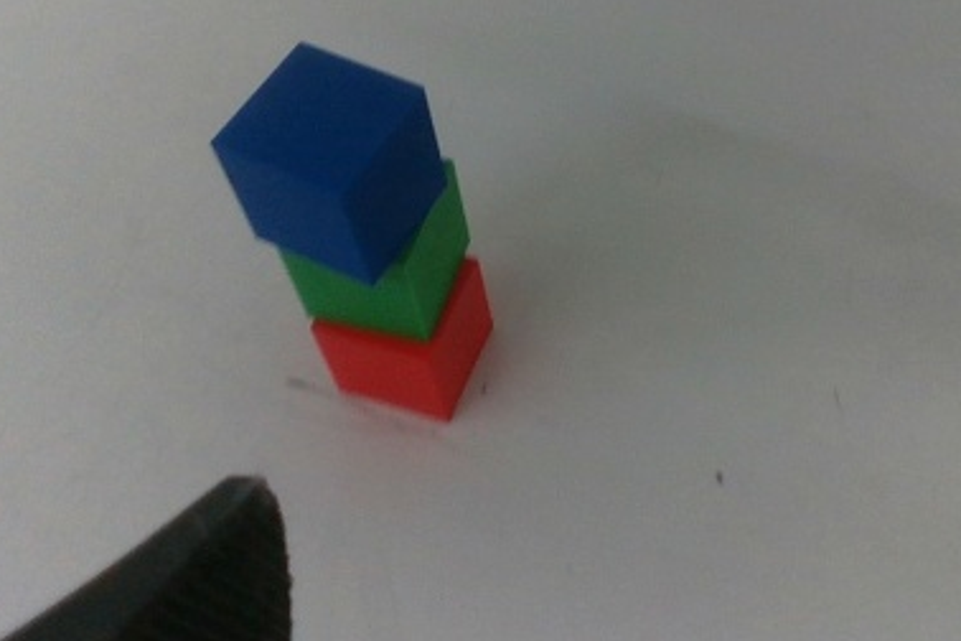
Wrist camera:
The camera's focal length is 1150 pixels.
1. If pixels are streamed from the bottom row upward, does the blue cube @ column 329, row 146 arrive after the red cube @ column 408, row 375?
yes
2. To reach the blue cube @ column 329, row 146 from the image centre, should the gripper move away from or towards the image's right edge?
away from
